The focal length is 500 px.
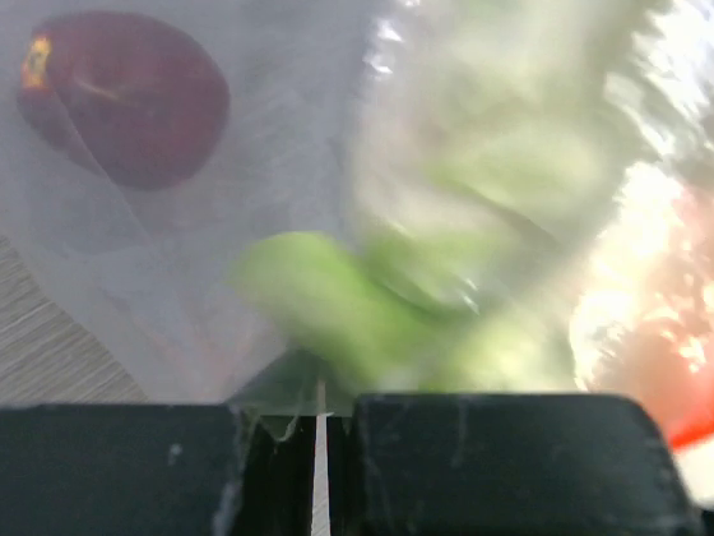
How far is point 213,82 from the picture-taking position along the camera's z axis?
0.22 metres

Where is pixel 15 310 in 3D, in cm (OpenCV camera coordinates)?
(-18.6, 2.3, 26.4)

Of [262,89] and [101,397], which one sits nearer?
[262,89]

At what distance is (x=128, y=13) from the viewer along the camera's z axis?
0.21 metres

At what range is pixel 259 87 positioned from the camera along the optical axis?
228 mm

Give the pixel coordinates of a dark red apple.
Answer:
(120, 95)

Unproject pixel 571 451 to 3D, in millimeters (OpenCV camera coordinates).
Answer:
(14, 12, 33)

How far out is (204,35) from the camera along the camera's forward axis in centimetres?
22.6

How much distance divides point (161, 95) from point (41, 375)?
16.8cm

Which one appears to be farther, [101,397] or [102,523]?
[101,397]

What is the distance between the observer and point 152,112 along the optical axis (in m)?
0.21

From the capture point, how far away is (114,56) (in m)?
0.21

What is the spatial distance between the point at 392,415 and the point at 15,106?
0.23 m

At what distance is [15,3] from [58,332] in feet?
0.54

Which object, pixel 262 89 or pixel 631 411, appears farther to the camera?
pixel 262 89

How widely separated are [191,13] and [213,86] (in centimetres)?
3.8

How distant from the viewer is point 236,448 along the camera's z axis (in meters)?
0.03

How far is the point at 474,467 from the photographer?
0.03 m
